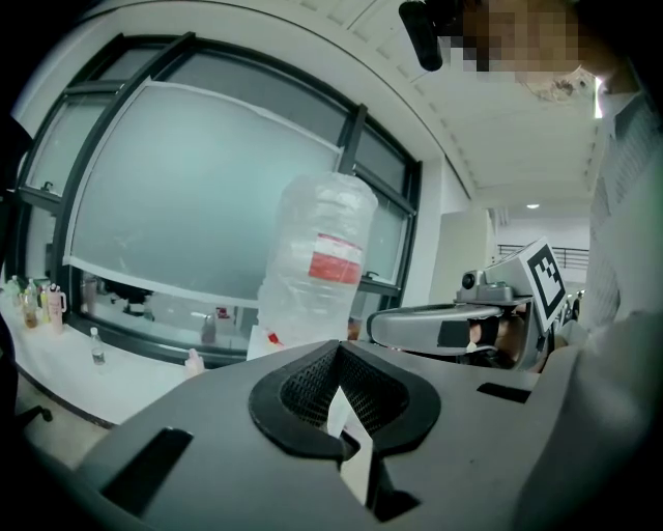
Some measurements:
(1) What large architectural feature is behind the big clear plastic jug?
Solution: A large window with dark frames is behind the jug.
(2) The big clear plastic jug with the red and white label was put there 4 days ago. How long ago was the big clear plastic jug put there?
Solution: It was put there 4 days ago.
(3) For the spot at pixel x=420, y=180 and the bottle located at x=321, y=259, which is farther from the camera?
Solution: the spot at pixel x=420, y=180
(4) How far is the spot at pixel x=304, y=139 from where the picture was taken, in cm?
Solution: ~88.4 cm
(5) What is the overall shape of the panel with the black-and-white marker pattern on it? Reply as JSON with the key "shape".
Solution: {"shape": "square"}
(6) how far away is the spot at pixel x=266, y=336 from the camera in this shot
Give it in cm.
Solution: ~36.4 cm
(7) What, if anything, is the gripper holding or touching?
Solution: a thin white strip
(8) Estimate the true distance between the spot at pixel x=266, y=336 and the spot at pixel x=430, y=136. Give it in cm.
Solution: ~195.4 cm
